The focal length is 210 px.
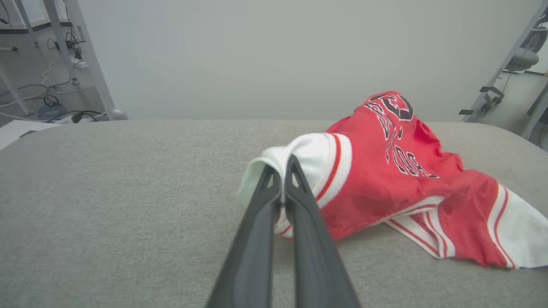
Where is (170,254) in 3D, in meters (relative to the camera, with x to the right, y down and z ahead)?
(-0.091, 0.094, 0.180)

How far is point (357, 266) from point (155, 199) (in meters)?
0.213

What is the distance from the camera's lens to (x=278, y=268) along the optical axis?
0.591 feet

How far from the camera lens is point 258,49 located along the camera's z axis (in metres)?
0.519

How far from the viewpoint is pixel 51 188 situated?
0.728 feet

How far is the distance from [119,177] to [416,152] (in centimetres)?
41.0

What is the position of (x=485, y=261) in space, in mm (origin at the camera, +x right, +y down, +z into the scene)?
(216, 117, 201)

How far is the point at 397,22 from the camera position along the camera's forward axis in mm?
518

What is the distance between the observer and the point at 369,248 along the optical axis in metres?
0.203

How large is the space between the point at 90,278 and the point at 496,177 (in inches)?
20.81

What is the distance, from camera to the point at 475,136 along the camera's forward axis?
0.435 meters

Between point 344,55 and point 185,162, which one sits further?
point 344,55

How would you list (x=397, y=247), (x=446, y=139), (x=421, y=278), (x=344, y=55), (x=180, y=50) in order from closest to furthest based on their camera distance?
(x=421, y=278), (x=397, y=247), (x=446, y=139), (x=180, y=50), (x=344, y=55)

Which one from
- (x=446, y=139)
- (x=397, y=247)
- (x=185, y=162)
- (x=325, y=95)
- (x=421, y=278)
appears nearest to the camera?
(x=421, y=278)

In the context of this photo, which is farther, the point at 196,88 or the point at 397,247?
the point at 196,88

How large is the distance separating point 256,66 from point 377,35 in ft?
1.055

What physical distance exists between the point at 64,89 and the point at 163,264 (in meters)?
1.534

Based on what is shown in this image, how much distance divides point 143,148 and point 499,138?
2.324 feet

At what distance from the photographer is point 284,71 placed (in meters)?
0.562

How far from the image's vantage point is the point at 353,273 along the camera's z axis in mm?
184

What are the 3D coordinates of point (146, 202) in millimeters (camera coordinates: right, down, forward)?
(-134, 58, 217)

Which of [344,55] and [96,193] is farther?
[344,55]

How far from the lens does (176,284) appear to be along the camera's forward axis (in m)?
0.163
